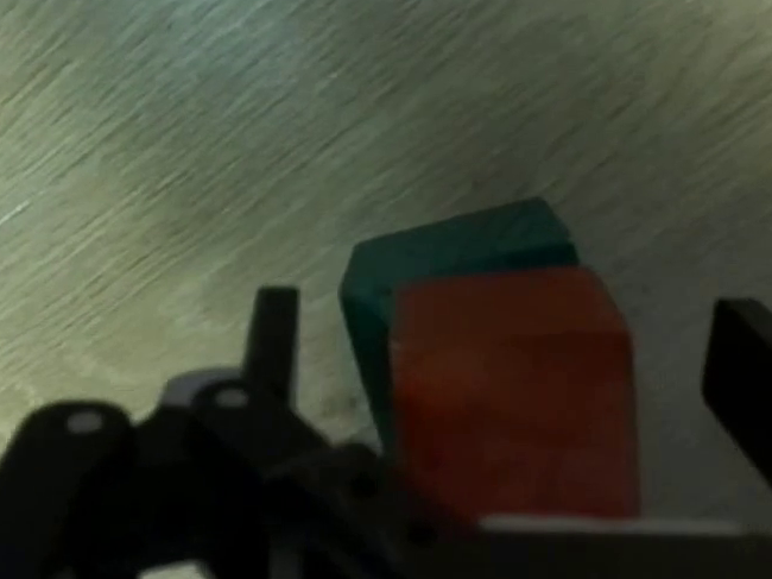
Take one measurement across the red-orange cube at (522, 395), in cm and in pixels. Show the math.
True size: about 4.2 cm
Endpoints: (394, 402), (633, 390)
Apparent size = sqrt((633 - 394)^2 + (402 - 390)^2) = 239 px
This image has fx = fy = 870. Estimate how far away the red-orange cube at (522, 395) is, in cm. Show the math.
Depth = focal length * true size / apparent size = 870 * 4.2 / 239 = 15.3 cm
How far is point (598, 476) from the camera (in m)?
0.155
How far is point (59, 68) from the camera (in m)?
0.227
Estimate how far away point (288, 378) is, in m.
0.129
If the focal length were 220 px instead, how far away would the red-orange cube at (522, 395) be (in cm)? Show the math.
Depth = focal length * true size / apparent size = 220 * 4.2 / 239 = 3.9 cm
